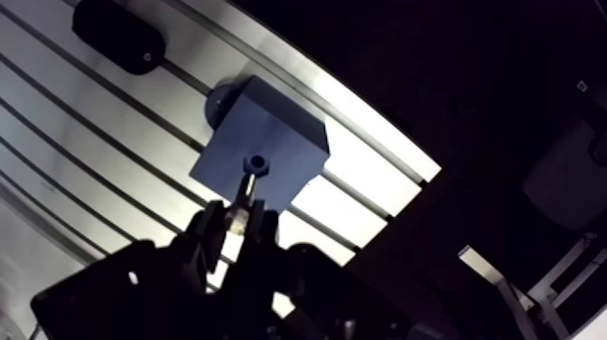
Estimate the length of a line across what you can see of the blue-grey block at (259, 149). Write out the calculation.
Real size ~ 7.3 cm
Opposite edges: (220, 124), (308, 181)
Apparent size = sqrt((308 - 220)**2 + (181 - 124)**2) = 105 px
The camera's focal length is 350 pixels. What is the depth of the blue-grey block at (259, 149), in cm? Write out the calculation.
Distance from the camera = focal length * real size / apparent size = 350 * 7.3 / 105 = 24.3 cm
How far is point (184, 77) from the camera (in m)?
0.29
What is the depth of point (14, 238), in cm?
36.2
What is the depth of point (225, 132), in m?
0.23
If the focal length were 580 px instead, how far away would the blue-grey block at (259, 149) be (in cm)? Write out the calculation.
Distance from the camera = focal length * real size / apparent size = 580 * 7.3 / 105 = 40.3 cm
